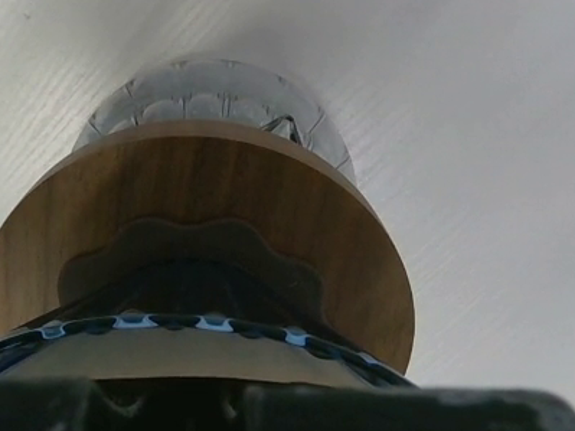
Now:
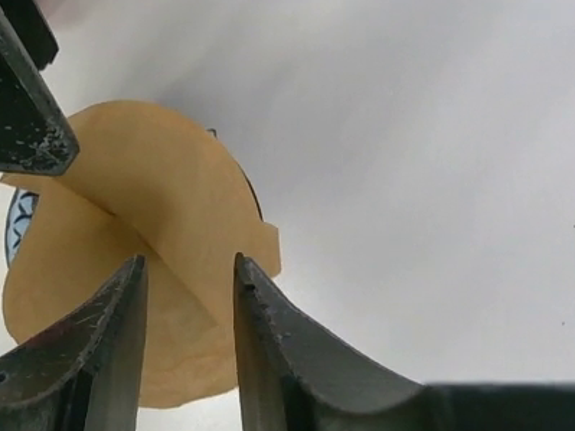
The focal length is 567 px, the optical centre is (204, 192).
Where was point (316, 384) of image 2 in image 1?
on the gripper
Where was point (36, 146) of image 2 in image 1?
moved
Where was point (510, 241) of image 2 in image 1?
out of view
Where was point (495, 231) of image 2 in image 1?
out of view
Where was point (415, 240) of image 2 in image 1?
out of view
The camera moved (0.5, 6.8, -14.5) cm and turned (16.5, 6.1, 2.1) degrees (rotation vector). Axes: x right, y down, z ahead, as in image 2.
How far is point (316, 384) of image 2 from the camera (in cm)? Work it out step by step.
In image 1: it moves with the camera, so can't triangulate
Depth ~ 7.1 cm
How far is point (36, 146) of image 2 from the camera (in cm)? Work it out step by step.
In image 1: it moved, so can't triangulate
Depth ~ 14.5 cm
